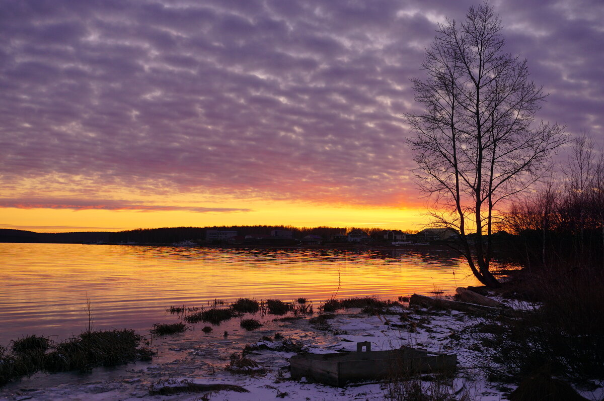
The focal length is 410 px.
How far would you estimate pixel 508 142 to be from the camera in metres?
20.4

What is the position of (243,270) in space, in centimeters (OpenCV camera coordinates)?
(-594, 712, 4141)

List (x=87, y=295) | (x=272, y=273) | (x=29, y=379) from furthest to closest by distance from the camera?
(x=272, y=273)
(x=87, y=295)
(x=29, y=379)

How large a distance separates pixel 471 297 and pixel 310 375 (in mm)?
12150

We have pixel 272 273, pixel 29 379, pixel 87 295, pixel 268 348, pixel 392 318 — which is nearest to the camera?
pixel 29 379

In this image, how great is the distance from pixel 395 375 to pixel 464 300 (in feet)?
44.4

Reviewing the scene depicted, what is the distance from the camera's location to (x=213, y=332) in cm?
1384

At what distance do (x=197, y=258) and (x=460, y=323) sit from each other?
55977 millimetres

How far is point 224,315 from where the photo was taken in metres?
16.3

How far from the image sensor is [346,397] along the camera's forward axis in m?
7.17

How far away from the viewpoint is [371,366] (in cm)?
795

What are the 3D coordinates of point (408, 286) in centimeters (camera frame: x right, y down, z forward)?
(766, 618, 2923)

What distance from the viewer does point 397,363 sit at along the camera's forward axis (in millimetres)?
6902

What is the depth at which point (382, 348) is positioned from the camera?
10.5m

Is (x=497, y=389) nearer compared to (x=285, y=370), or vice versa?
(x=497, y=389)

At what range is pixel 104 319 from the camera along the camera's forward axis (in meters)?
16.1

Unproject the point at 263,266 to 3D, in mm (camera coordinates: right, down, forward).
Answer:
(-4443, 7680, 47750)

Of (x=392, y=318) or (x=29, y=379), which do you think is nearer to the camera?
(x=29, y=379)

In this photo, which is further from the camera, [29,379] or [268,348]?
[268,348]

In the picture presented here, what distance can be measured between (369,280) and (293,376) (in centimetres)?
2619

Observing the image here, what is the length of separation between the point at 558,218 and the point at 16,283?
34.7 m

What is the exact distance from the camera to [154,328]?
1423 centimetres

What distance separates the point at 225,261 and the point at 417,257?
37.7m
